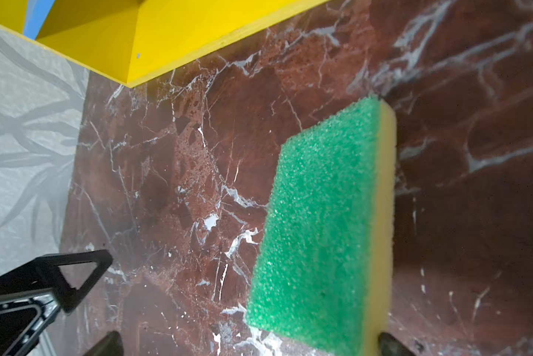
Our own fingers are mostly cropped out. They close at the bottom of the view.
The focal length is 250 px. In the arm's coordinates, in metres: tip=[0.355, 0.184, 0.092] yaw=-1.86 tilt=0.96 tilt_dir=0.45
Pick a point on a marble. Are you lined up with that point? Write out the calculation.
Marble: pixel (482, 55)
Where the gripper would land if lowered vertically: (288, 327)
Error right in the picture ≈ 0.079 m
Error up in the picture ≈ 0.125 m
Picture right, in the arm's axes = (cos(yaw), sin(yaw)) = (cos(-1.86), sin(-1.86)) = (-0.285, -0.958)
Picture up, in the arm's axes = (-sin(yaw), cos(yaw)) = (0.958, -0.285)
Move = error right · picture right + error up · picture up = 0.079 · (-0.285, -0.958) + 0.125 · (0.958, -0.285) = (0.097, -0.111) m
Target = tip + move = (0.355, 0.184) + (0.097, -0.111) = (0.452, 0.073) m
Distance to move = √(0.097² + (-0.111)²) = 0.147 m
Lined up (within 0.02 m)? 0.147 ≥ 0.02, so no
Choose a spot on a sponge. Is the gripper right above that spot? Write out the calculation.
Sponge: pixel (319, 297)
Where the gripper would land if lowered vertically: (288, 327)
Error right in the picture ≈ 0.017 m
Error up in the picture ≈ 0.014 m
Picture right, in the arm's axes = (cos(yaw), sin(yaw)) = (cos(-1.86), sin(-1.86)) = (-0.285, -0.958)
Picture up, in the arm's axes = (-sin(yaw), cos(yaw)) = (0.958, -0.285)
Move = error right · picture right + error up · picture up = 0.017 · (-0.285, -0.958) + 0.014 · (0.958, -0.285) = (0.009, -0.020) m
Target = tip + move = (0.355, 0.184) + (0.009, -0.020) = (0.364, 0.164) m
Distance to move = √(0.009² + (-0.020)²) = 0.022 m
Lined up (within 0.02 m)? 0.022 ≥ 0.02, so no
